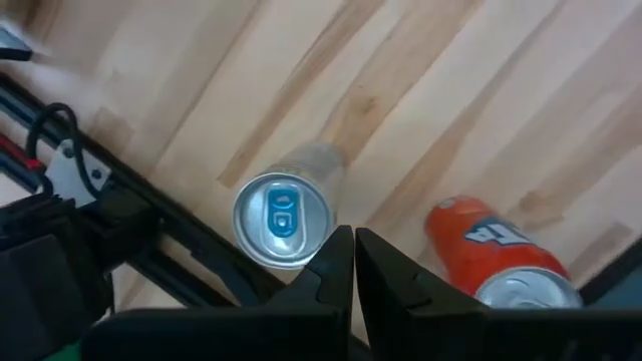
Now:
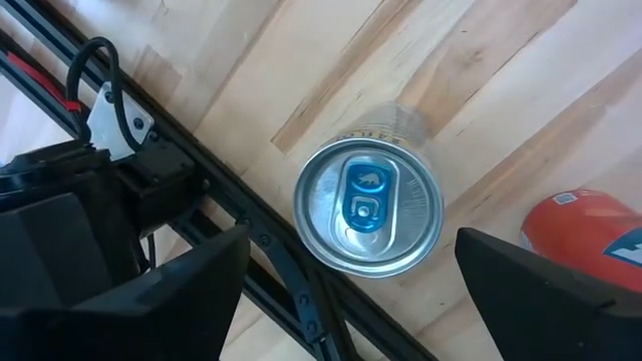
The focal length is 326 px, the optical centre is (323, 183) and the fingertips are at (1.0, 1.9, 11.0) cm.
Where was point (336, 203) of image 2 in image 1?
[263, 218]
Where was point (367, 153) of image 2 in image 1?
[280, 182]
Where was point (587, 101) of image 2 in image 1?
[451, 132]
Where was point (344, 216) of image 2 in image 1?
[269, 227]
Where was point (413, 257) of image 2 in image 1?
[316, 252]
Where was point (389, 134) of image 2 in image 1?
[293, 168]
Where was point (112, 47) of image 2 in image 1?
[71, 111]
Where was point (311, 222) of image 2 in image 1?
[247, 235]
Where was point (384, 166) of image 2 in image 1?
[292, 189]
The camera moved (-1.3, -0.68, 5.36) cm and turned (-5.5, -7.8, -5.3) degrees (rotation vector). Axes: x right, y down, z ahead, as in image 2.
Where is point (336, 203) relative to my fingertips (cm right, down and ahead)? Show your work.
Match in image 1: (263, 218)
Lens distortion: small
Without the rotation = (263, 218) rotated by (5.5, 7.8, 5.3) degrees = (307, 183)
Parallax in x = 307 - 336 = -29 px
Pixels from centre = 307 - 323 = -16 px
Depth = (focal length * move right - pixels from centre * move ahead) / parallax = (326 * (-1.3) - (-16) * 5.36) / (-29) = (-423.8 - (-85.76)) / (-29) = -338.04 / (-29) = 11.7 cm
Right of the camera = (x - centre x) * depth / focal length = (336 - 323) * 11.7 / 326 = 0.5 cm
Down from the camera = (y - centre y) * depth / focal length = (203 - 183) * 11.7 / 326 = 0.7 cm
Offset = (right, down, depth) - fingertips = (0.5, 0.7, 11.7) - (1.0, 1.9, 11.0) = (-0.5, -1.2, 0.7) cm
Between the fingers? maybe
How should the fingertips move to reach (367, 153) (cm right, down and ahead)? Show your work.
Match in image 1: (280, 182)
Lens distortion: small
Without the rotation = (280, 182) rotated by (5.5, 7.8, 5.3) degrees = (326, 149)
Parallax in x = 326 - 367 = -41 px
Pixels from centre = 326 - 323 = 3 px
Depth = (focal length * move right - pixels from centre * move ahead) / parallax = (326 * (-1.3) - 3 * 5.36) / (-41) = (-423.8 - 16.08) / (-41) = -439.88 / (-41) = 10.7 cm
Right of the camera = (x - centre x) * depth / focal length = (367 - 323) * 10.7 / 326 = 1.4 cm
Down from the camera = (y - centre y) * depth / focal length = (153 - 183) * 10.7 / 326 = -1.0 cm
Offset = (right, down, depth) - fingertips = (1.4, -1.0, 10.7) - (1.0, 1.9, 11.0) = (0.4, -2.9, -0.3) cm
Between the fingers? no
